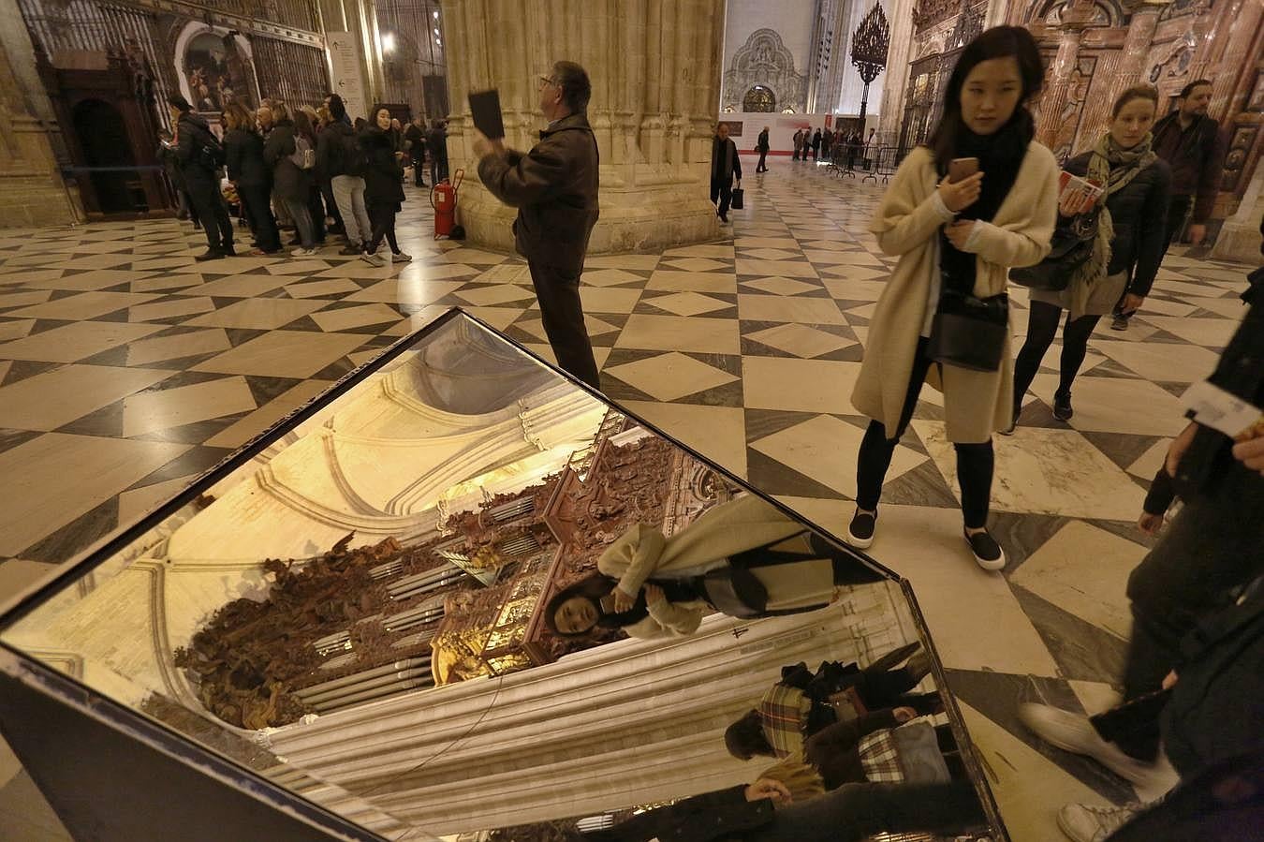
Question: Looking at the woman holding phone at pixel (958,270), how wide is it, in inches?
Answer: 17.4 in

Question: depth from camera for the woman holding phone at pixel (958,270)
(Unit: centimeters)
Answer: 200.9 cm

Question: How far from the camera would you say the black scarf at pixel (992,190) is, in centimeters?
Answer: 190.7 cm

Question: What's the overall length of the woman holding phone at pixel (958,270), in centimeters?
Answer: 152.3 cm

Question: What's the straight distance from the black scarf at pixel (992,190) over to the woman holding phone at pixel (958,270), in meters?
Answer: 0.226 m

